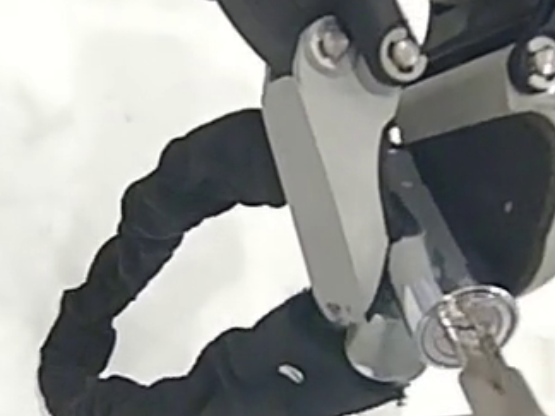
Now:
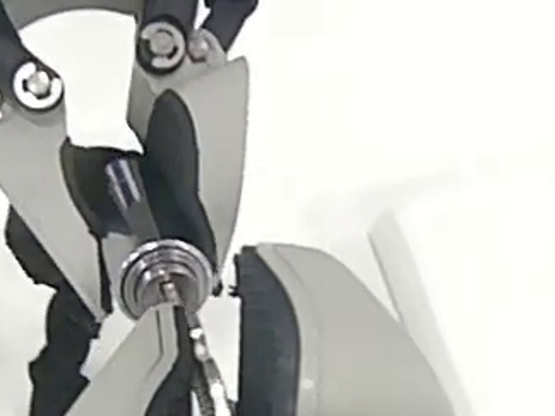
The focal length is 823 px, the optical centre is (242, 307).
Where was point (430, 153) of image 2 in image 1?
hidden
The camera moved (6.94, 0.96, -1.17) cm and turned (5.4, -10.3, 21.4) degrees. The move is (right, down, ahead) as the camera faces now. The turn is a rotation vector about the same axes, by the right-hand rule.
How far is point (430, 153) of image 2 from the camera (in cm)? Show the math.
Same point in image 1: hidden, so can't triangulate
Depth ≈ 50.1 cm
